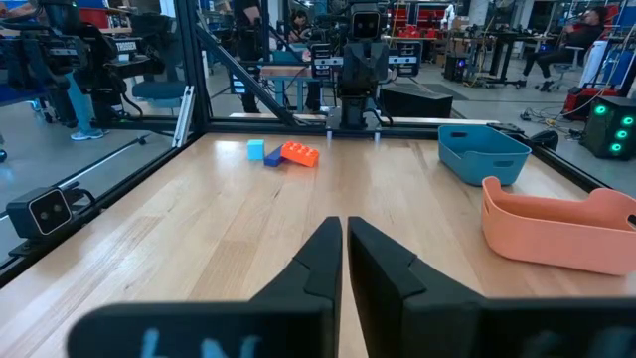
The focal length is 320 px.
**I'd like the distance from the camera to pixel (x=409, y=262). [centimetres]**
The depth is 7.2 cm.

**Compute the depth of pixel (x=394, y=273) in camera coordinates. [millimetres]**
About 67 mm.

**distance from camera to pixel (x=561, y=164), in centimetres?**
56.7 cm or so.

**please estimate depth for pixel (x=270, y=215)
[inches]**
Estimated at 16.9 in.

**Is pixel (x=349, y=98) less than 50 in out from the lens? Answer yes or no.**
Yes

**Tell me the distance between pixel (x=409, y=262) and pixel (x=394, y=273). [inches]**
~0.3 in

